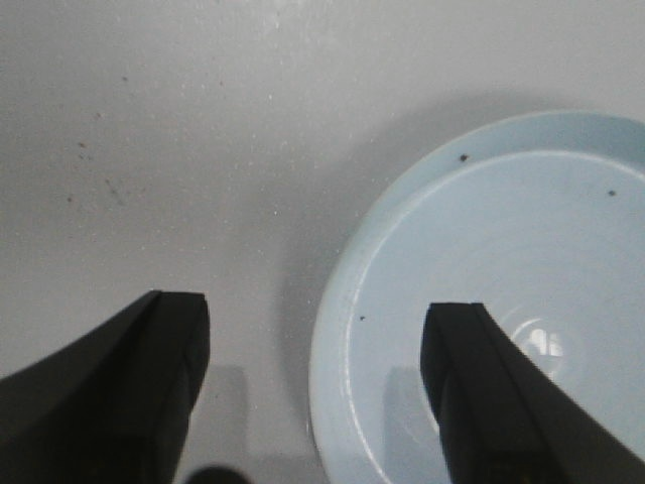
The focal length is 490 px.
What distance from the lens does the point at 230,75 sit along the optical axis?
0.182 metres

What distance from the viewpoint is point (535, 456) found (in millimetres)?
70

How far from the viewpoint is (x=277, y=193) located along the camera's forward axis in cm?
18.4

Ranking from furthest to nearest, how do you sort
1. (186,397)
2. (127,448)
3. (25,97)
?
(25,97) > (186,397) > (127,448)

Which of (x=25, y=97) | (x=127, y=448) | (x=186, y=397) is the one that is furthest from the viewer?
(x=25, y=97)

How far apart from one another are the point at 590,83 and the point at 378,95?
0.269ft

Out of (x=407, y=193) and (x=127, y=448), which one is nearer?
(x=127, y=448)

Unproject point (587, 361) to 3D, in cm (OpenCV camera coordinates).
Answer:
(10.2, 5.5, 19.3)

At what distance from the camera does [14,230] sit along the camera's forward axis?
0.178m

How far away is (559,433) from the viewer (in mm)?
72

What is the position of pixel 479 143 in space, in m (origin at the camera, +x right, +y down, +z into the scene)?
(0.059, -0.029, 0.188)

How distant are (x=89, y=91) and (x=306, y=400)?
0.454ft

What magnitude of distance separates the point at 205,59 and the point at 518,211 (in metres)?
0.130

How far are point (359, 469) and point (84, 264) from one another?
0.127 m

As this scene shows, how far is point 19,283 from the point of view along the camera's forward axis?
0.178 meters

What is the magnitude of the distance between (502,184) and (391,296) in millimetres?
60

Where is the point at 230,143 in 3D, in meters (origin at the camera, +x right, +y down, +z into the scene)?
(-0.034, -0.028, 0.182)

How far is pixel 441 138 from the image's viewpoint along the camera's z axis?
0.188 metres

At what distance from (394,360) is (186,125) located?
0.117 metres

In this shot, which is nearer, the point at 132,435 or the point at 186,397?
the point at 132,435

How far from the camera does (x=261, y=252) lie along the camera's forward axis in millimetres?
184

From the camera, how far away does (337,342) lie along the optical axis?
0.187 metres

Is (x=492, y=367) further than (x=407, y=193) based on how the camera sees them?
No
